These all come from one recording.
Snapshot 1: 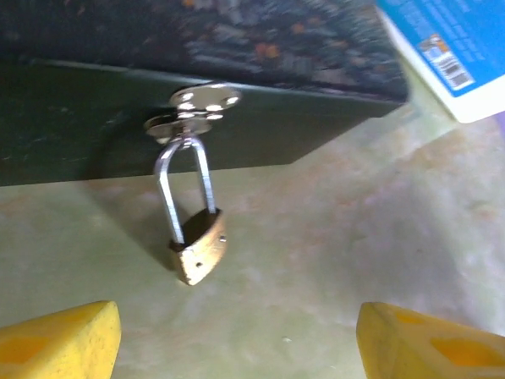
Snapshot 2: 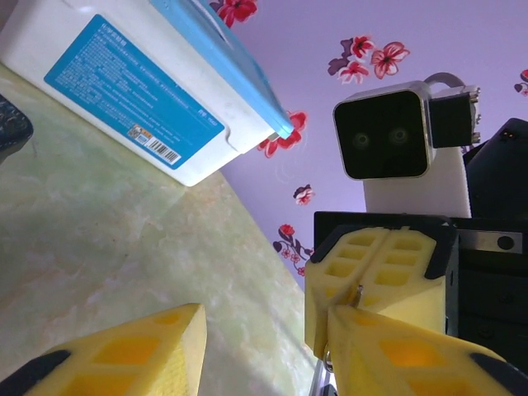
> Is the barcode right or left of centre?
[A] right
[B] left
[B]
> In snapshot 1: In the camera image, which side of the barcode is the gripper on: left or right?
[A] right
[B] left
[B]
